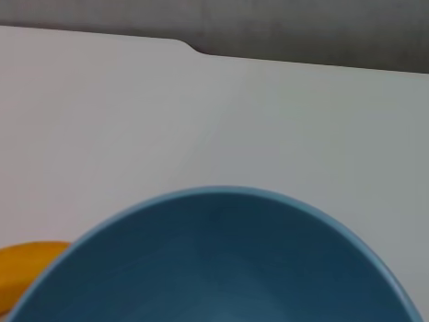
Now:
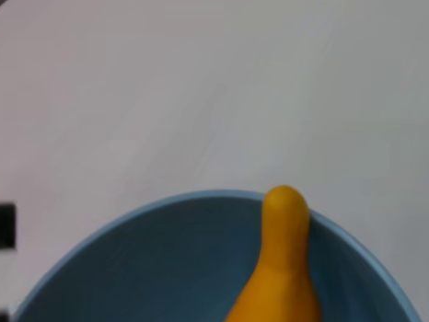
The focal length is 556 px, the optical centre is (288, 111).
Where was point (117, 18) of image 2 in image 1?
[24, 73]
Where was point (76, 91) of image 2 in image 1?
out of view
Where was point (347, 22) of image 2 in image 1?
[243, 94]
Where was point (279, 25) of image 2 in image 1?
[181, 91]
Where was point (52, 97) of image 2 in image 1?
out of view
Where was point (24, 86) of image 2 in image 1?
out of view
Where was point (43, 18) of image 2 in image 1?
out of view
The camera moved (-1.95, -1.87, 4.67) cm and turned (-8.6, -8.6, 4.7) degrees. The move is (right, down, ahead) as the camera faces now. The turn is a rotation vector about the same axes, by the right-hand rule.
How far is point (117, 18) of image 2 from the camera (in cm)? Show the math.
In image 1: (24, 73)
Lens distortion: small
With the camera's turn undone = (24, 73) rotated by (8.6, 8.6, -4.7) degrees = (111, 10)
Parallax in y = 10 - 18 = -8 px, too small to triangulate
Depth by eye: about 63.5 cm
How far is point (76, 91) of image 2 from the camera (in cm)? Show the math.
In image 1: out of view, so can't triangulate
Depth by eye: about 55.5 cm
